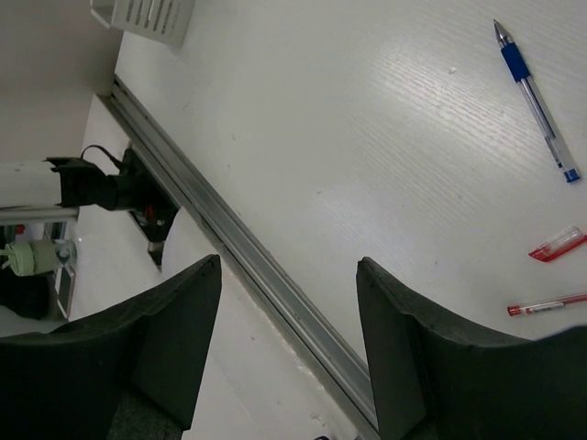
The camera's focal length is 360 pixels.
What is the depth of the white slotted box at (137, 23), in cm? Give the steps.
Actual size ≈ 11.7 cm
Edge pixels: (102, 23), (188, 23)
Size in the image = 188 - 102 = 86 px
Distance from the camera = focal length * actual size / size in the image = 360 * 11.7 / 86 = 49.0 cm
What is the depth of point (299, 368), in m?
0.428
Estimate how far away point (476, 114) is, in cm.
29.2
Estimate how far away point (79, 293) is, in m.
0.900
